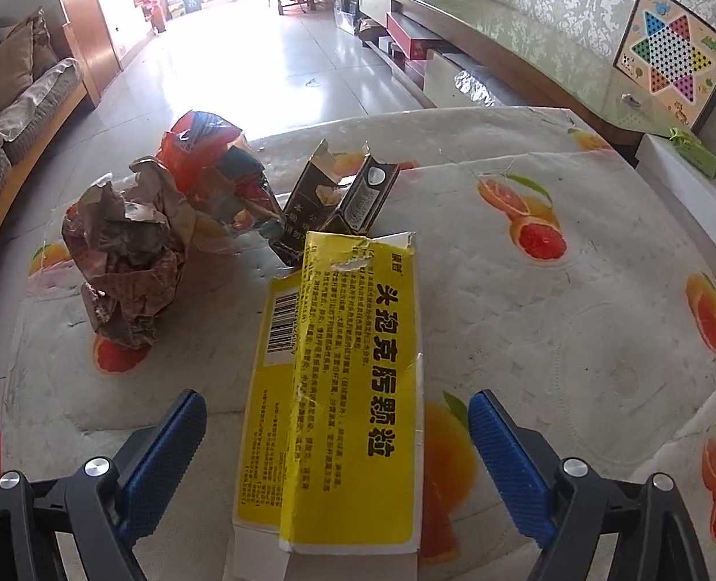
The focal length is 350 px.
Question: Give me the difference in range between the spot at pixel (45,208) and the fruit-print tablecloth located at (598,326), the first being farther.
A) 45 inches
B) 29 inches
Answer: B) 29 inches

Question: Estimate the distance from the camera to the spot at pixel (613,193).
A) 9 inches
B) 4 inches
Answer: A) 9 inches

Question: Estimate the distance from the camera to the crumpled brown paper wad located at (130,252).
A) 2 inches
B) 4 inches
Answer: B) 4 inches

